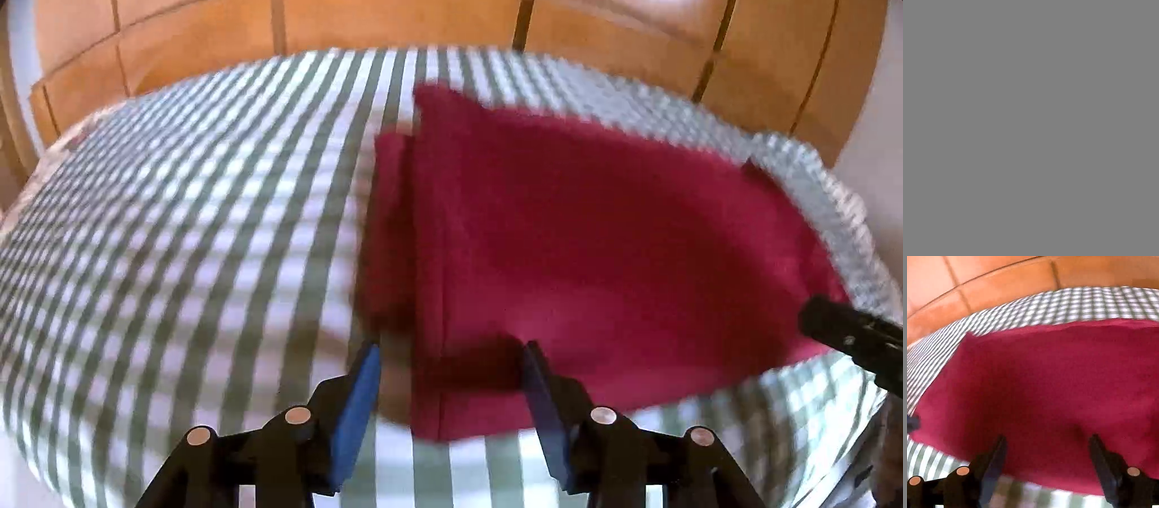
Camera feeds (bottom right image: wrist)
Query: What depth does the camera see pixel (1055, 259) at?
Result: 16.9 inches
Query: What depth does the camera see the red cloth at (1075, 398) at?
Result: 7.3 inches
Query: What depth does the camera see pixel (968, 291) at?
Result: 22.9 inches
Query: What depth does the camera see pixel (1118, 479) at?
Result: 2.5 inches
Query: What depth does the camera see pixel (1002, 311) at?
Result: 19.3 inches
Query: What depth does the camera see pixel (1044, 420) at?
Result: 7.1 inches
